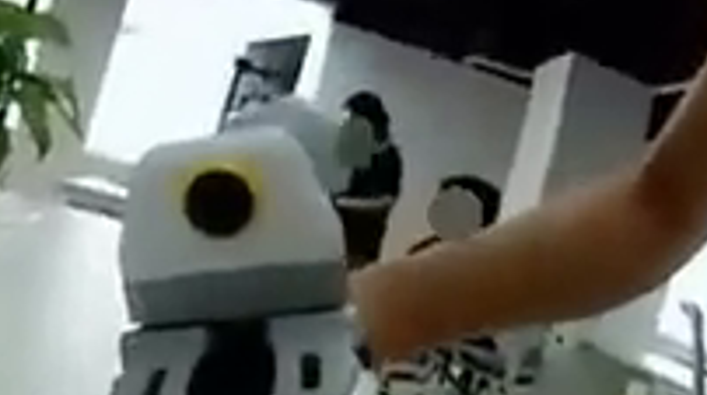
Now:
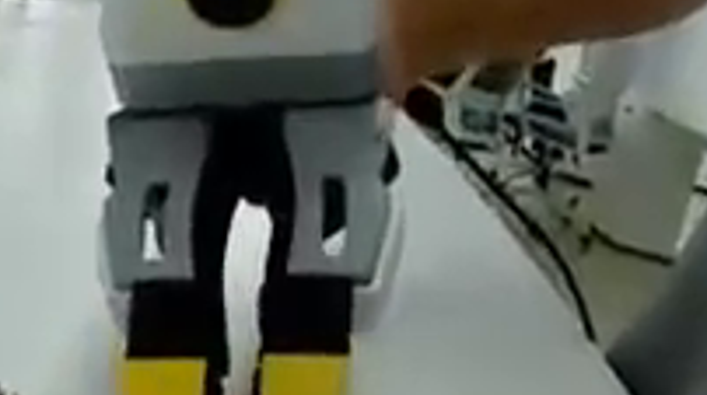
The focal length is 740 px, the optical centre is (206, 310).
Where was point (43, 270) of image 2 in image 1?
out of view
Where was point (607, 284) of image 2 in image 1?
out of view
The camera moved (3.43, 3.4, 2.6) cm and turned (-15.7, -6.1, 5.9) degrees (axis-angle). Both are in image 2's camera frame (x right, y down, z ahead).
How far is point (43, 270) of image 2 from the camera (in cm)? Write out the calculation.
Same point in image 1: out of view, so can't triangulate
Estimated depth ≈ 30.4 cm
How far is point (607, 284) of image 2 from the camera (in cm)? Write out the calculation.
Same point in image 1: out of view, so can't triangulate
Estimated depth ≈ 285.4 cm
